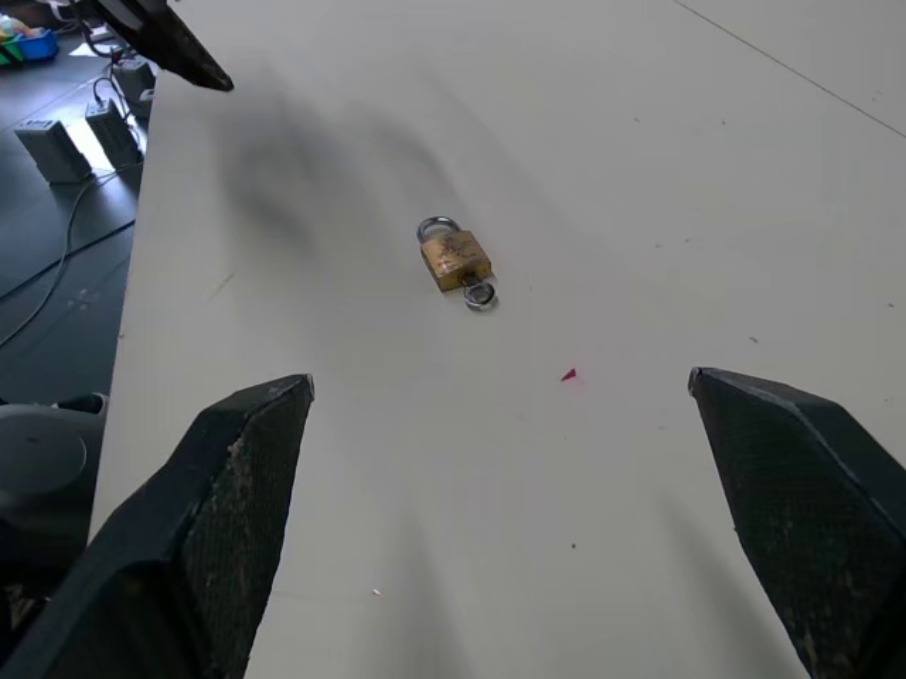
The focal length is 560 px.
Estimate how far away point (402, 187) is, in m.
0.280
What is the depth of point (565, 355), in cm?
20.3
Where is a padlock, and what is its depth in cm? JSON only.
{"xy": [457, 262], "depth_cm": 23.0}
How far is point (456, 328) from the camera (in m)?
0.216
